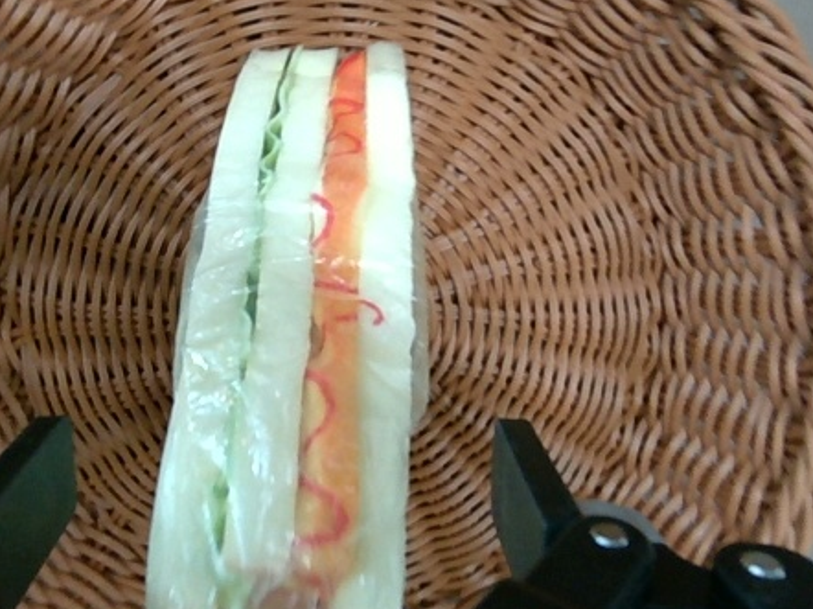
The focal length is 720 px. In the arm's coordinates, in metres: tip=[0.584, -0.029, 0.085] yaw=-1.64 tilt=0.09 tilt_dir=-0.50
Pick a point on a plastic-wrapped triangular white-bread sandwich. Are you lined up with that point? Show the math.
Plastic-wrapped triangular white-bread sandwich: at (300, 357)
Where the gripper would land: (288, 429)
Error right in the picture ≈ 0.004 m
Error up in the picture ≈ 0.021 m
Picture right, in the arm's axes = (cos(yaw), sin(yaw)) = (cos(-1.64), sin(-1.64)) = (-0.069, -0.998)
Picture up, in the arm's axes = (-sin(yaw), cos(yaw)) = (0.998, -0.069)
Move = error right · picture right + error up · picture up = 0.004 · (-0.069, -0.998) + 0.021 · (0.998, -0.069) = (0.021, -0.005) m
Target = tip + move = (0.584, -0.029) + (0.021, -0.005) = (0.605, -0.034) m
Distance to move = √(0.021² + (-0.005)²) = 0.022 m
Lined up (within 0.02 m)? 0.022 ≥ 0.02, so no
